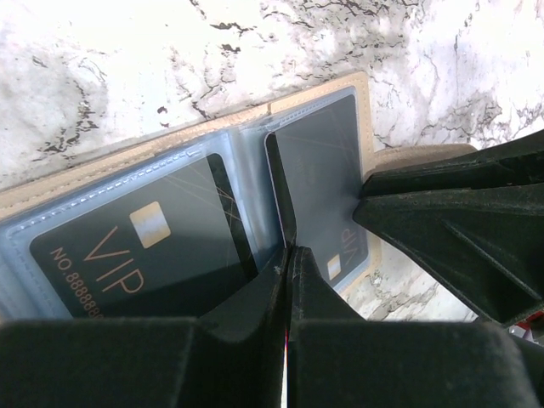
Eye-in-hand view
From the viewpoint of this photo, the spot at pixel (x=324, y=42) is 146 millimeters away.
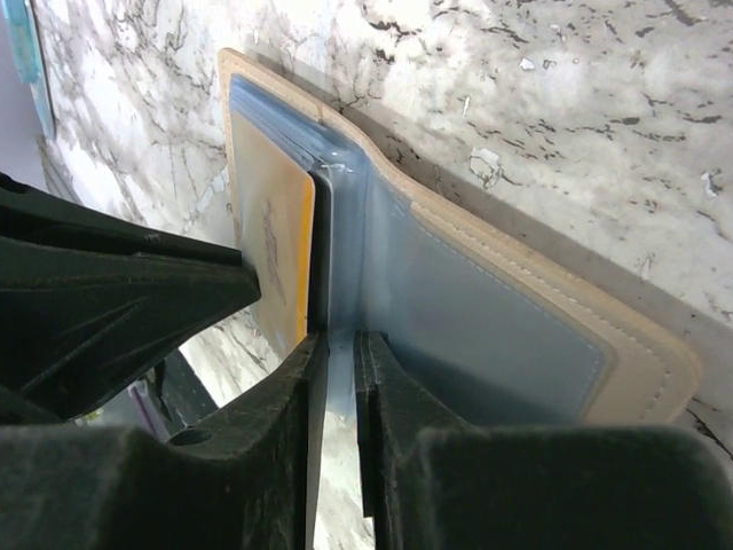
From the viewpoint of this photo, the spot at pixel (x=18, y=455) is 32 millimeters away.
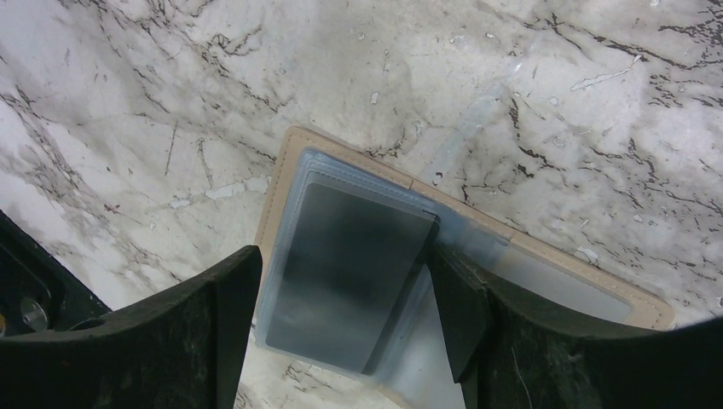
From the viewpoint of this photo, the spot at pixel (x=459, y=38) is 130 millimeters away.
